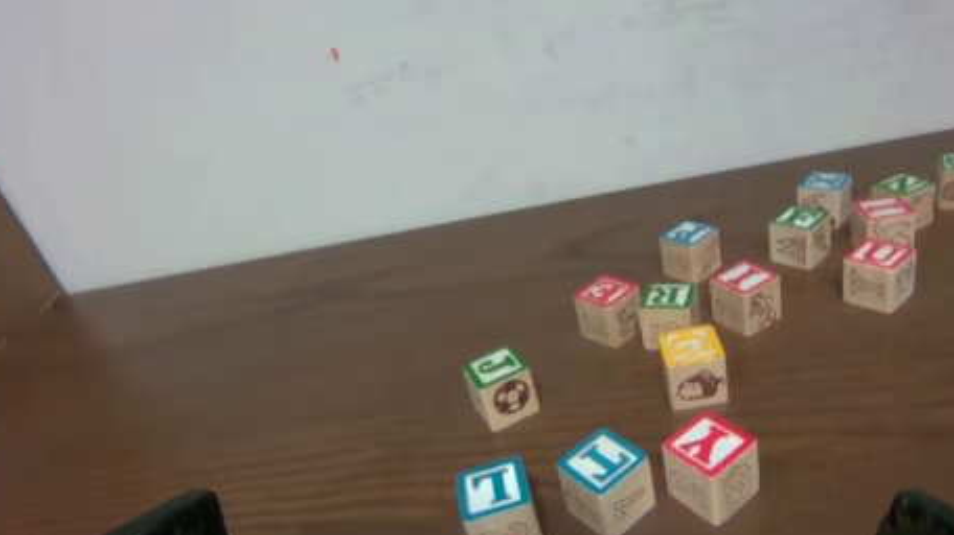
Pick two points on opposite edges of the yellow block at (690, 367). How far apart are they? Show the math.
True span: about 3.2 cm
Endpoints: (663, 372), (725, 362)
Span in the image = sqrt((725 - 663)^2 + (372 - 362)^2) = 63 px
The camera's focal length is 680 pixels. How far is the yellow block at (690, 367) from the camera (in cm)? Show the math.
Distance = focal length * true span / span in the image = 680 * 3.2 / 63 = 34.5 cm
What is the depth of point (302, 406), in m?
0.431
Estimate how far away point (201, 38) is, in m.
0.563
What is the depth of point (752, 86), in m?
0.578
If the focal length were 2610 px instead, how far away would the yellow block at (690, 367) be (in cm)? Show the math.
Distance = focal length * true span / span in the image = 2610 * 3.2 / 63 = 132.6 cm
